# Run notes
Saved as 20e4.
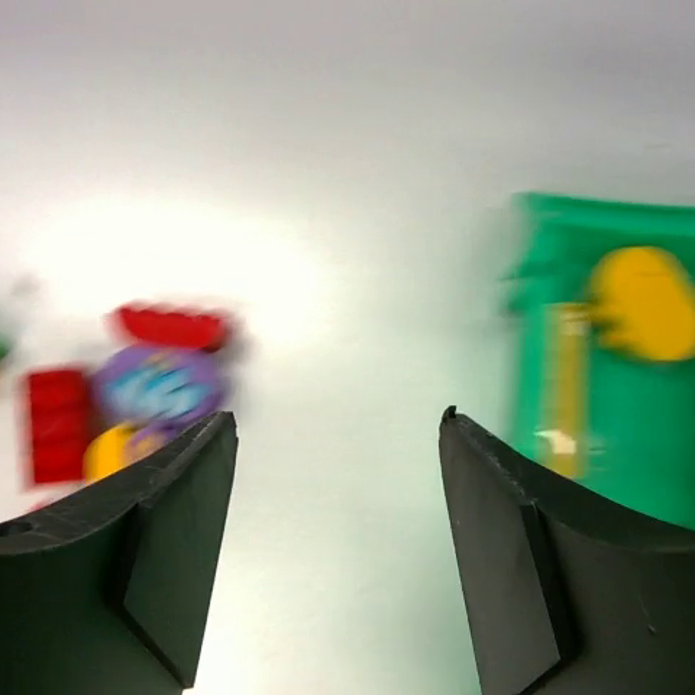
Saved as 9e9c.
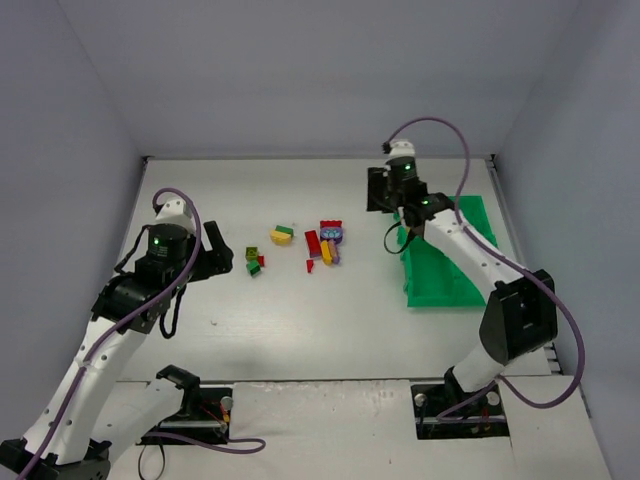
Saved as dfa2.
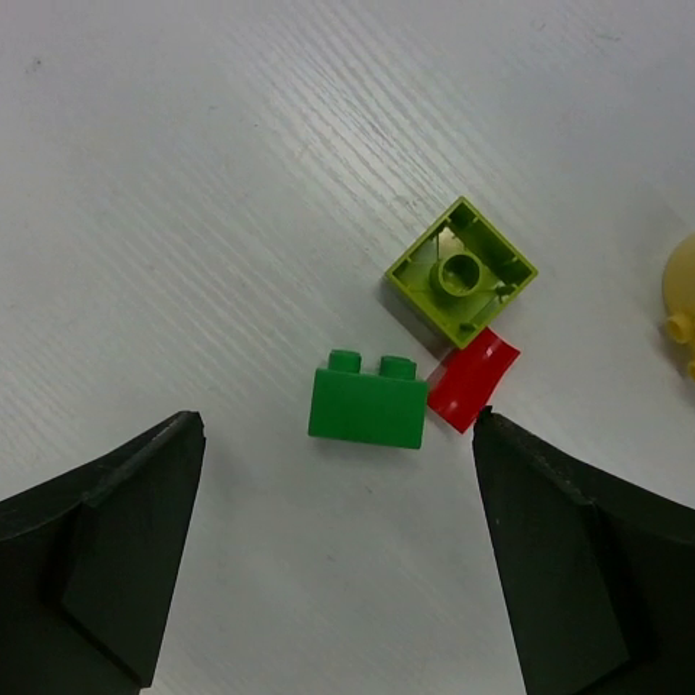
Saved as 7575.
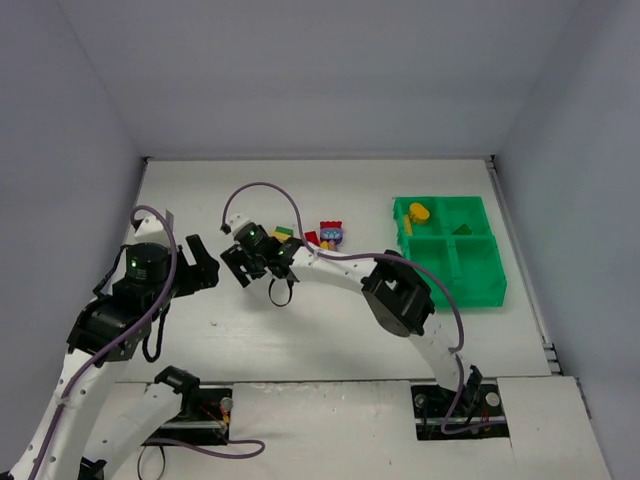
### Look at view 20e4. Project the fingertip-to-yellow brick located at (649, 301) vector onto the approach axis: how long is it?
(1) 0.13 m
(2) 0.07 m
1

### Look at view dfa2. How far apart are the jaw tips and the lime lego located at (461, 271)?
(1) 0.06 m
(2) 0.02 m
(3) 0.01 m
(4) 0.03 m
1

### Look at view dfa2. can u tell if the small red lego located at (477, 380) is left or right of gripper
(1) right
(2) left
1

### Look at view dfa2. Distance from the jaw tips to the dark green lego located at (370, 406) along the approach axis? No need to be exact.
0.01 m

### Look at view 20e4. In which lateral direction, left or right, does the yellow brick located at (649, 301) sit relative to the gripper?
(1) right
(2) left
1

